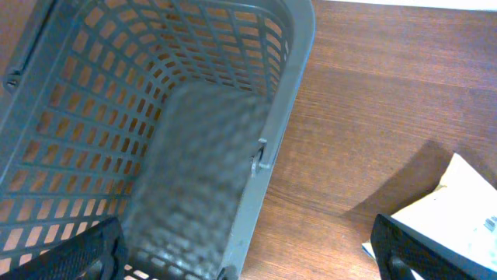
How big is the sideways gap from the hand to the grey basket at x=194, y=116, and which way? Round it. 11 cm left.
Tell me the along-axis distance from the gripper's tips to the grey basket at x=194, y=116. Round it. 39 cm.
